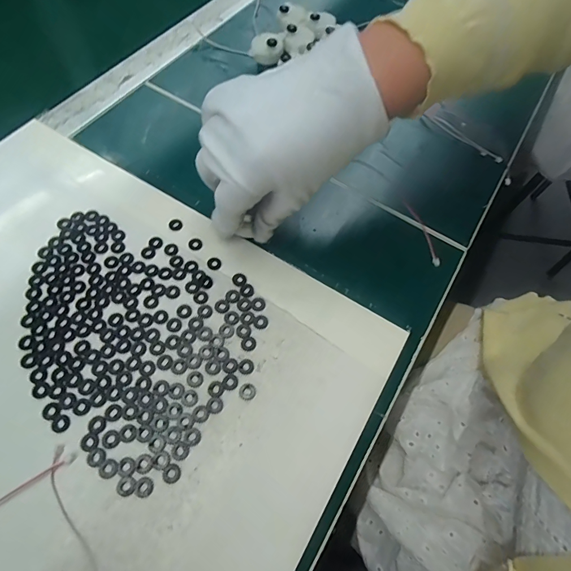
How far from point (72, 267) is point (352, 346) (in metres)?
0.216

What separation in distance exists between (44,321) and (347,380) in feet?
0.702

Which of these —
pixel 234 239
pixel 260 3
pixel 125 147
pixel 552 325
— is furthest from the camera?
pixel 260 3

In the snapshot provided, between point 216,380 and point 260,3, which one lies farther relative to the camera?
point 260,3

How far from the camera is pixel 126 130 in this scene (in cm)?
33.7

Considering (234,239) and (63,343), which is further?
(234,239)

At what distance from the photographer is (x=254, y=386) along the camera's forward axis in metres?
0.239

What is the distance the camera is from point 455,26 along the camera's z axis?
19.3 cm

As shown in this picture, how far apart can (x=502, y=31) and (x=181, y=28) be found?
33.9cm

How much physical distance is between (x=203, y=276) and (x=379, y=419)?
0.526ft

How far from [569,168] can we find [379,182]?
0.607 meters

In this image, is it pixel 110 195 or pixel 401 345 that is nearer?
pixel 401 345

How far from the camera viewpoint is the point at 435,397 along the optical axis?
0.348 m

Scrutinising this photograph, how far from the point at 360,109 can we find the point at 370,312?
0.139 metres

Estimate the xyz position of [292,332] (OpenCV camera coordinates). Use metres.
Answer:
(0.005, 0.033, 0.258)

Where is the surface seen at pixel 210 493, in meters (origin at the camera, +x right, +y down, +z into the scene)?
(-0.044, 0.121, 0.212)

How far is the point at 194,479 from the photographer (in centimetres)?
21.5

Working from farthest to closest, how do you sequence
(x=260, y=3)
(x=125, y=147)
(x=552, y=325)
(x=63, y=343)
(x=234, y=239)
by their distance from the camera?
(x=260, y=3) > (x=552, y=325) > (x=125, y=147) > (x=234, y=239) > (x=63, y=343)

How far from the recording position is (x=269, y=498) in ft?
0.700

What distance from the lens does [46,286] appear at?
264 mm

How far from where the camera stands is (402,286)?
292mm

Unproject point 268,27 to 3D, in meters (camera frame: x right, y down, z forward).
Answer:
(-0.019, -0.297, 0.417)

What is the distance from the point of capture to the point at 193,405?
0.233 m
